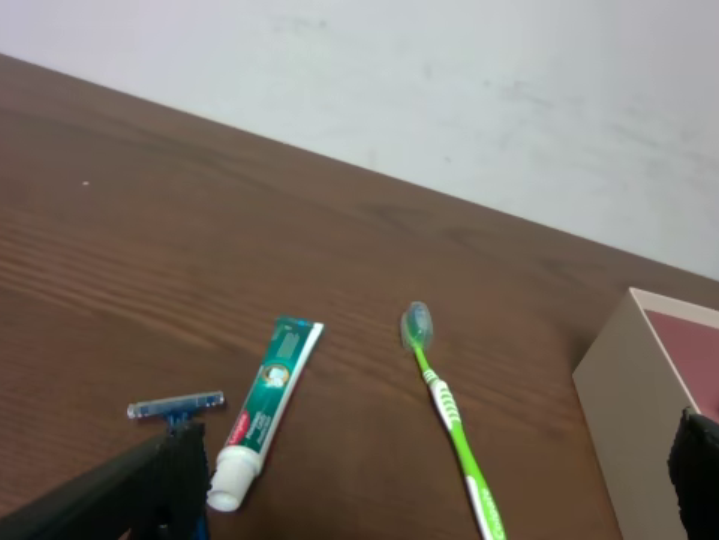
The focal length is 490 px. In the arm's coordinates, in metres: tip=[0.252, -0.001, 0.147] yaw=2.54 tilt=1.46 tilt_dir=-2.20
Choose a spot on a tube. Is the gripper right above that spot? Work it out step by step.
Tube: at (295, 336)
Spot straight below the gripper: below the image
Offset right in the image ≈ -0.044 m
Offset up in the image ≈ 0.187 m
Image right, in the arm's axes = (cos(yaw), sin(yaw)) = (cos(2.54), sin(2.54)) = (-0.824, 0.566)
Image up, in the arm's axes = (-sin(yaw), cos(yaw)) = (-0.566, -0.824)
Move = offset right * image right + offset up * image up = -0.044 * (-0.824, 0.566) + 0.187 * (-0.566, -0.824) = (-0.070, -0.179) m
Target = tip + move = (0.252, -0.001) + (-0.070, -0.179) = (0.182, -0.180) m
Length of the move = sqrt((-0.070)^2 + (-0.179)^2) = 0.192 m
Lined up (within 0.02 m)? 0.192 >= 0.02, so no
